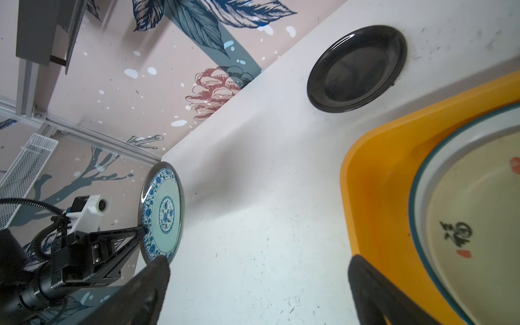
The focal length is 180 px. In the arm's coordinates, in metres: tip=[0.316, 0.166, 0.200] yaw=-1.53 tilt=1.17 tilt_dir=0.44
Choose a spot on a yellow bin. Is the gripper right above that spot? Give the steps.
Yellow bin: pixel (385, 157)
Going straight down, the gripper lands at: (363, 270)
Gap right in the image ~ 0.062 m
Gap up in the image ~ 0.104 m
Image right, in the arm's axes = (cos(yaw), sin(yaw)) = (cos(-1.53), sin(-1.53)) = (0.041, -0.999)
Image up, in the arm's axes = (-sin(yaw), cos(yaw)) = (0.999, 0.041)
Move = gap right * image right + gap up * image up = 0.062 * (0.041, -0.999) + 0.104 * (0.999, 0.041) = (0.106, -0.058) m
New position = tip + move = (0.316, 0.166) + (0.106, -0.058) = (0.422, 0.108) m
Distance to move = sqrt(0.106**2 + (-0.058)**2) = 0.121 m
Lined up (within 0.02 m)? 0.121 >= 0.02, so no
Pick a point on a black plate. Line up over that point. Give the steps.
Black plate: pixel (358, 68)
Going straight down, the gripper lands at: (363, 270)
Gap right in the image ~ 0.074 m, ignoring height (the point only appears left of the landing spot because of the viewpoint)
Gap up in the image ~ 0.273 m
Image right, in the arm's axes = (cos(yaw), sin(yaw)) = (cos(-1.53), sin(-1.53)) = (0.041, -0.999)
Image up, in the arm's axes = (-sin(yaw), cos(yaw)) = (0.999, 0.041)
Move = gap right * image right + gap up * image up = 0.074 * (0.041, -0.999) + 0.273 * (0.999, 0.041) = (0.276, -0.063) m
New position = tip + move = (0.316, 0.166) + (0.276, -0.063) = (0.592, 0.103) m
Distance to move = sqrt(0.276**2 + (-0.063)**2) = 0.283 m
Lined up to begin with (within 0.02 m)? 0.283 >= 0.02, so no
